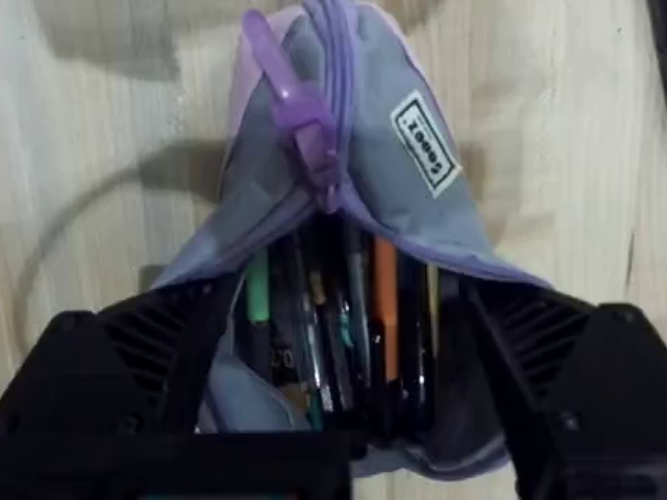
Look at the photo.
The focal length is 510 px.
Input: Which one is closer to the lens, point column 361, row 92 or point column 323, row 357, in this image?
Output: point column 361, row 92
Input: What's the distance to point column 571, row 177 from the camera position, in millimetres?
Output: 259 millimeters
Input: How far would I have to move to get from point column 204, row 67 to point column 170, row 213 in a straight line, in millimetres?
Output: 70 millimeters
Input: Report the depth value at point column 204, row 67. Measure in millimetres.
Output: 231 millimeters
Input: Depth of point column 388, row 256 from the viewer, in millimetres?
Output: 208 millimeters
